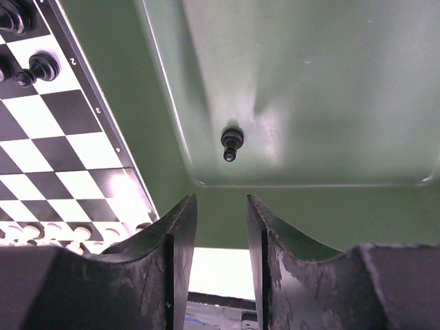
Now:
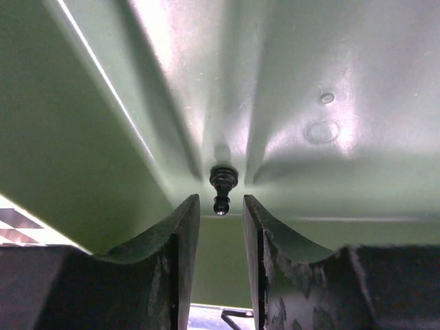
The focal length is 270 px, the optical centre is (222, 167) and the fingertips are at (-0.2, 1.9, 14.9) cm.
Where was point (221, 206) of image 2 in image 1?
[230, 154]
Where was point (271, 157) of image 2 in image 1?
[270, 120]
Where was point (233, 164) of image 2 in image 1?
[240, 126]
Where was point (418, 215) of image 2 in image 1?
[394, 180]
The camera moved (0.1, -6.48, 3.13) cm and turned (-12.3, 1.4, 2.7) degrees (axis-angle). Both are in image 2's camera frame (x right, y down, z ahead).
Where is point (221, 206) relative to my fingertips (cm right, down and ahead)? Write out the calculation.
Same point in image 1: (230, 154)
Lens distortion: small
With the camera's turn undone = (230, 154) rotated by (12.3, -1.4, -2.7) degrees = (221, 94)
Disparity in y = 94 - 206 = -112 px
Pixels from centre = 94 - 167 = -73 px
Depth = (focal length * move down - pixels from centre * move ahead) / disparity = (270 * (-6.48) - (-73) * 3.13) / (-112) = (-1749.6 - (-228.49)) / (-112) = -1521.11 / (-112) = 13.6 cm
Right of the camera = (x - centre x) * depth / focal length = (221 - 222) * 13.6 / 270 = -0.1 cm
Down from the camera = (y - centre y) * depth / focal length = (206 - 167) * 13.6 / 270 = 2.0 cm
Offset = (right, down, depth) - fingertips = (-0.1, 2.0, 13.6) - (-0.2, 1.9, 14.9) = (0.1, 0.1, -1.3) cm
If I closed now, would that point be between the fingertips? maybe
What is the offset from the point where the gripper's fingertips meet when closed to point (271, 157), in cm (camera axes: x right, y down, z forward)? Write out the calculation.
Same point in image 1: (270, 120)
Lens distortion: small
With the camera's turn undone = (270, 120) rotated by (12.3, -1.4, -2.7) degrees = (262, 55)
Disparity in y = 55 - 157 = -102 px
Pixels from centre = 55 - 167 = -112 px
Depth = (focal length * move down - pixels from centre * move ahead) / disparity = (270 * (-6.48) - (-112) * 3.13) / (-102) = (-1749.6 - (-350.56)) / (-102) = -1399.04 / (-102) = 13.7 cm
Right of the camera = (x - centre x) * depth / focal length = (271 - 222) * 13.7 / 270 = 2.5 cm
Down from the camera = (y - centre y) * depth / focal length = (157 - 167) * 13.7 / 270 = -0.5 cm
Offset = (right, down, depth) - fingertips = (2.5, -0.5, 13.7) - (-0.2, 1.9, 14.9) = (2.7, -2.4, -1.2) cm
If I closed now, would that point be between the fingertips? no
